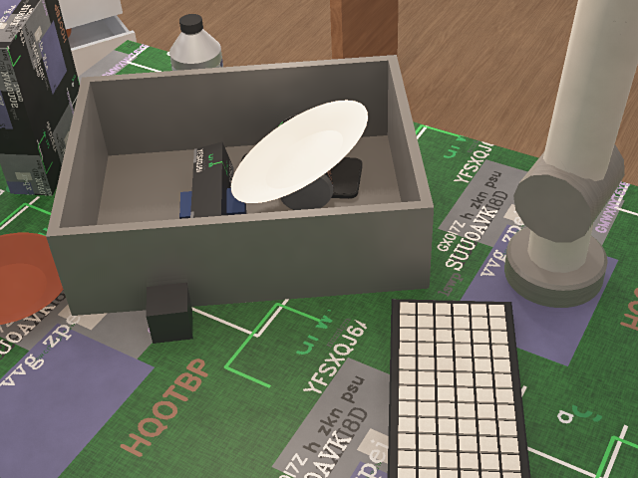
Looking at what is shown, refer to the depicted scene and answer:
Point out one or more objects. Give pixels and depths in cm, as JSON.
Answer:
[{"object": "cube", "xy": [169, 313], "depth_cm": 96.3}, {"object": "keyboard", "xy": [455, 391], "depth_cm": 91.0}, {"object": "plate", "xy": [299, 151], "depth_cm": 109.8}]

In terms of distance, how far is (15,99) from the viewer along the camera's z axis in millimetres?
1083

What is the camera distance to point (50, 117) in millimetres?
1163

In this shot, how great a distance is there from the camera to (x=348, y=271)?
1008mm

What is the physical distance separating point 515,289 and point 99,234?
453mm

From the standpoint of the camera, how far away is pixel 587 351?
959 mm

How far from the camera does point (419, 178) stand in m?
0.989

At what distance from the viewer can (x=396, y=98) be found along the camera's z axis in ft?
3.646

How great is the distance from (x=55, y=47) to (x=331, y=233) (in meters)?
0.465

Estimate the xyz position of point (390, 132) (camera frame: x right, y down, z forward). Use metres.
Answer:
(0.093, -0.139, 1.208)

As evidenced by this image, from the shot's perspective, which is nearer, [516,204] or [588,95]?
[588,95]

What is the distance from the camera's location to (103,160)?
1.201 m

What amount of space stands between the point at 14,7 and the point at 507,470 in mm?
774

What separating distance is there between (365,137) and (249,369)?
416mm

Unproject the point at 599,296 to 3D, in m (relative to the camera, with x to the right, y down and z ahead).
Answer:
(0.309, 0.063, 1.015)

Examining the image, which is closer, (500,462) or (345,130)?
(500,462)

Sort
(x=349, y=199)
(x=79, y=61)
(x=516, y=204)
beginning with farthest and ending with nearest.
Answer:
(x=79, y=61), (x=349, y=199), (x=516, y=204)

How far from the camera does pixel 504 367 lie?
0.925 meters
